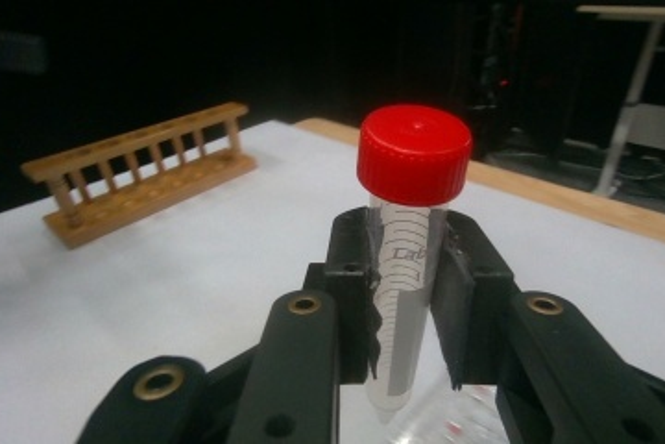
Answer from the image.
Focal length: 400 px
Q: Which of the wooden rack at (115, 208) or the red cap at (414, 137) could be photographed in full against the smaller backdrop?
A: The red cap
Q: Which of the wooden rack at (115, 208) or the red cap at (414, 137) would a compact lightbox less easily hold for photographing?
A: The wooden rack
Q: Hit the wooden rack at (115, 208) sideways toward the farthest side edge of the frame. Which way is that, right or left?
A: Right
